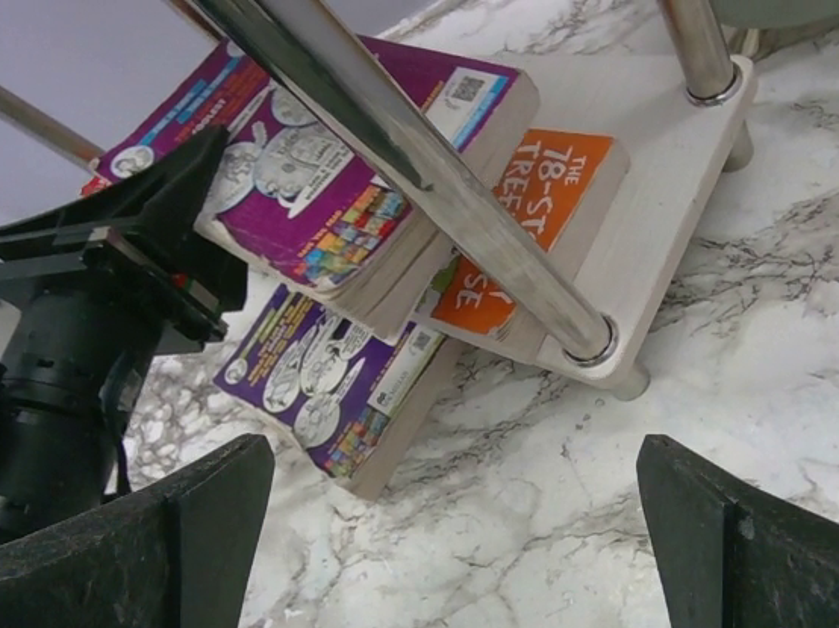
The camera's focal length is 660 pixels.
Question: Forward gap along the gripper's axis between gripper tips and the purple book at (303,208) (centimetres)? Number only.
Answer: 15.2

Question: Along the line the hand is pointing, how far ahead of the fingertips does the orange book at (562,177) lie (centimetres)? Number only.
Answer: 22.4

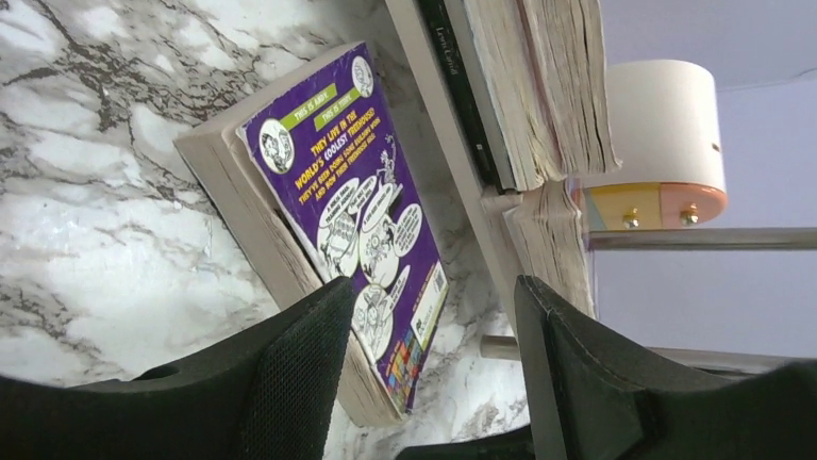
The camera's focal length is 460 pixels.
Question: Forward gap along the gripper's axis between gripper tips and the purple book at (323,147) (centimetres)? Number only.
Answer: 9.6

